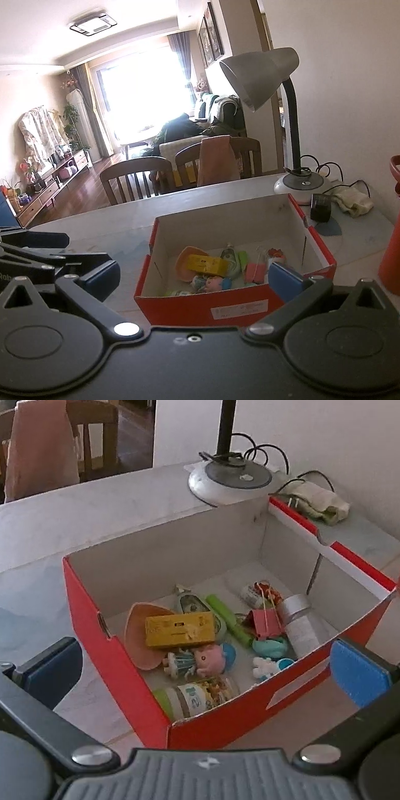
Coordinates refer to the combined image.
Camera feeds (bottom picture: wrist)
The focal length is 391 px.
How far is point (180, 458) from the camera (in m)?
1.212
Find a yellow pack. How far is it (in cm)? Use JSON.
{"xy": [179, 630], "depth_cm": 38.1}
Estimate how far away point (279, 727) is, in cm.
34.9
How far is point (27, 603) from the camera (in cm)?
44.3
